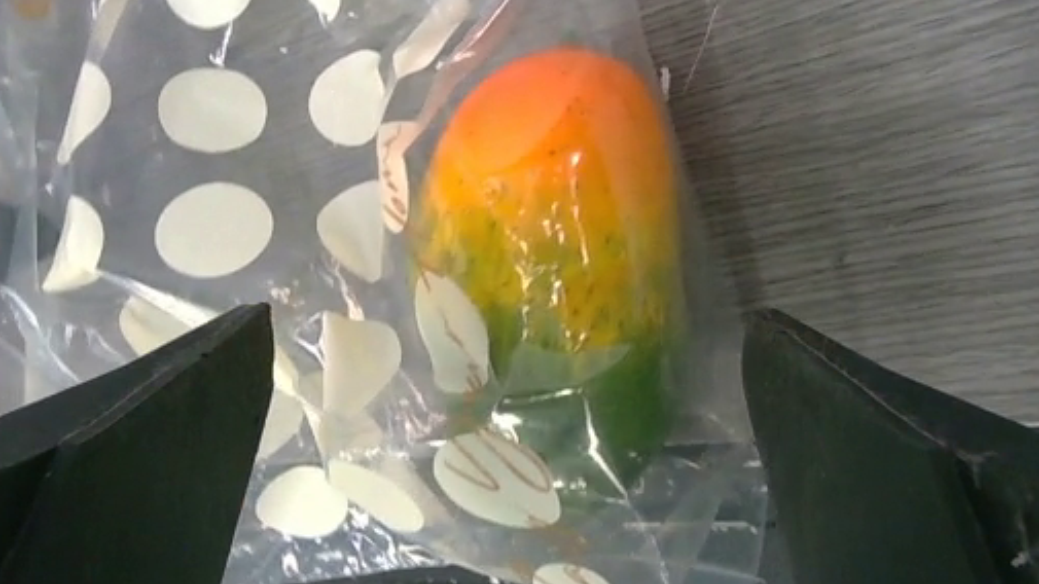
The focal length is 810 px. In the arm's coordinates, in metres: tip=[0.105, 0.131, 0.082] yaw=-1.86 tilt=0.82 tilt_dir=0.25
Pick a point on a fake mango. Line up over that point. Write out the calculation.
Fake mango: pixel (550, 206)
Going straight down, the gripper lands at: (556, 300)
Error right in the image ≈ -0.003 m
Error up in the image ≈ 0.019 m
Image right, in the arm's axes = (cos(yaw), sin(yaw)) = (cos(-1.86), sin(-1.86)) = (-0.285, -0.958)
Image up, in the arm's axes = (-sin(yaw), cos(yaw)) = (0.958, -0.285)
Move = error right * image right + error up * image up = -0.003 * (-0.285, -0.958) + 0.019 * (0.958, -0.285) = (0.019, -0.003) m
New position = tip + move = (0.105, 0.131) + (0.019, -0.003) = (0.124, 0.128) m
Length of the move = sqrt(0.019^2 + (-0.003)^2) = 0.019 m
Lined up to begin with (within 0.02 m)? 0.019 < 0.02, so yes
